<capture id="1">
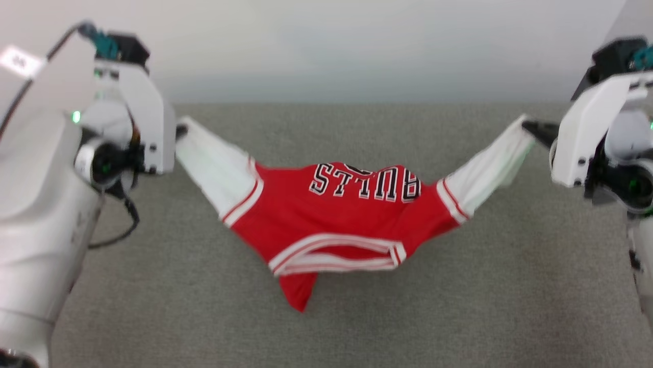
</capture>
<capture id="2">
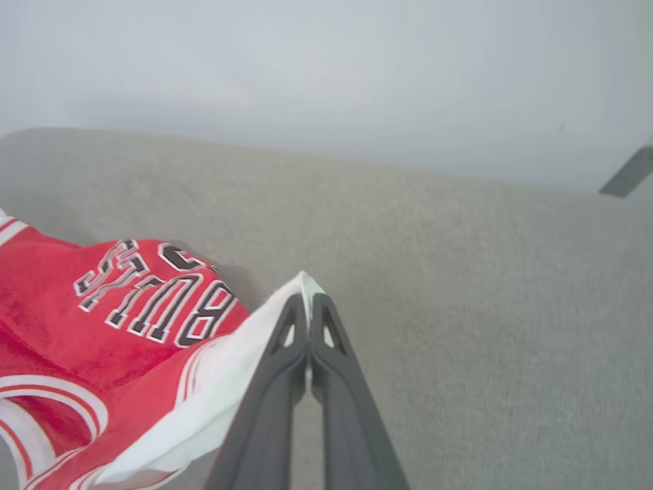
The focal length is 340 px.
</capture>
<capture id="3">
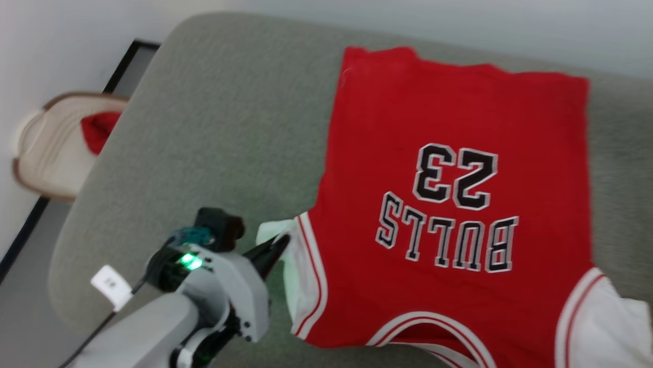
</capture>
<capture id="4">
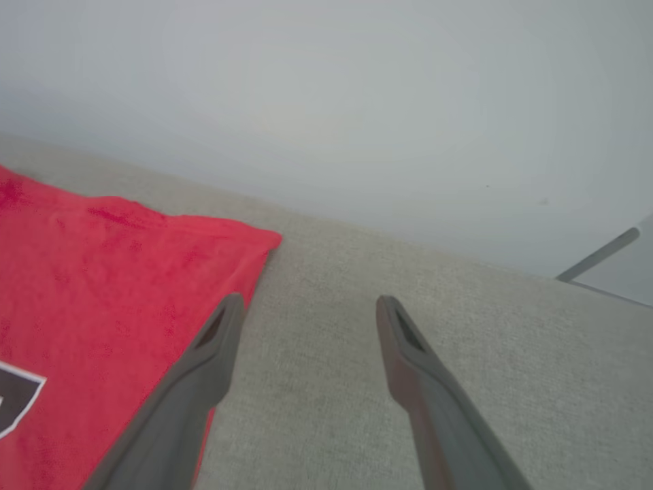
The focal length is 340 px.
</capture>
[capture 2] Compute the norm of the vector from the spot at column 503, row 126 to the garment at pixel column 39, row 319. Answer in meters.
0.558 m.
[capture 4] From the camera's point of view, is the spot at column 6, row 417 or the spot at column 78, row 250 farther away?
The spot at column 78, row 250.
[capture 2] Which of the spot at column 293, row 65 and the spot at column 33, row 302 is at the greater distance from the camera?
The spot at column 293, row 65.
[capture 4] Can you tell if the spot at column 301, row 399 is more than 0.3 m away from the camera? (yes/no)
No.
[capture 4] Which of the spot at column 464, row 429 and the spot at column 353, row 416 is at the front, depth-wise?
The spot at column 464, row 429.
